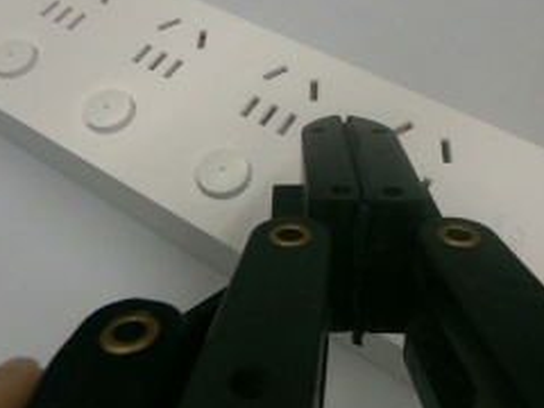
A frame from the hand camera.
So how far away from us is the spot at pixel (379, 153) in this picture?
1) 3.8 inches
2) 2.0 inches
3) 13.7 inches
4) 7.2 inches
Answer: 1)
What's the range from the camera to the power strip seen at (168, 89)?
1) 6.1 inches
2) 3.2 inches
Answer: 1)
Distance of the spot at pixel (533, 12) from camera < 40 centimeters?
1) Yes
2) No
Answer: 1)
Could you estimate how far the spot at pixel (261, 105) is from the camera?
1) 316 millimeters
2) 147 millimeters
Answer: 2)
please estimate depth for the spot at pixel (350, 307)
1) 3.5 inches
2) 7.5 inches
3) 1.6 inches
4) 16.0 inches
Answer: 1)
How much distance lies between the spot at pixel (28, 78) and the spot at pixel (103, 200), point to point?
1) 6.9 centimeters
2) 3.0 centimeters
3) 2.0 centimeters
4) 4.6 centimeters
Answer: 4)
